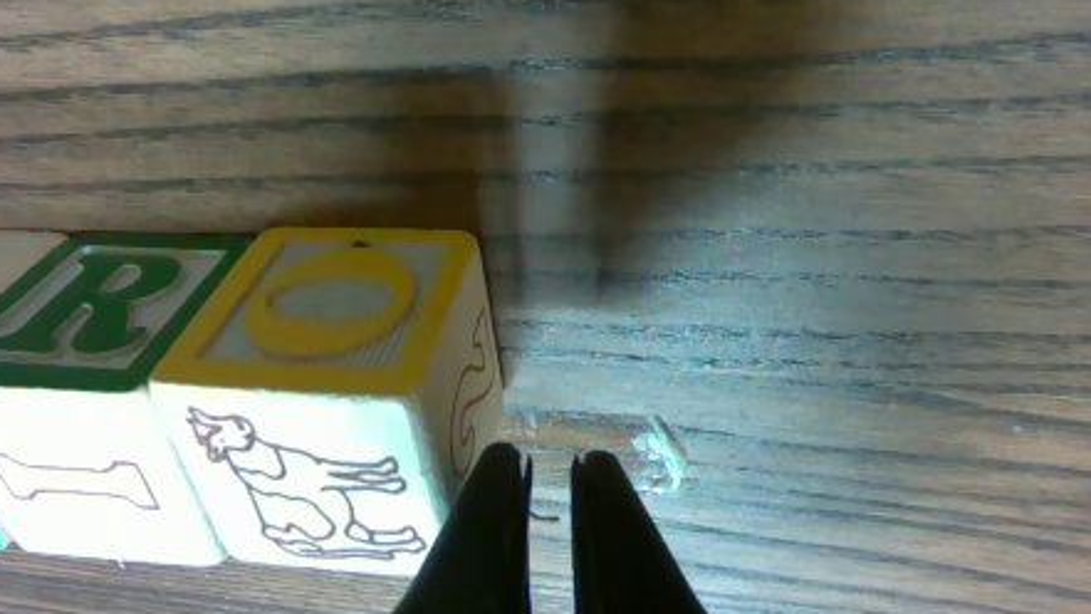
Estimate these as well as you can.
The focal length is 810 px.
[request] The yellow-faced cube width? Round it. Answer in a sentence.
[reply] I'd estimate 0.04 meters.
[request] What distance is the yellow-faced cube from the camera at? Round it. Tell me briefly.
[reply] 0.08 meters from the camera.
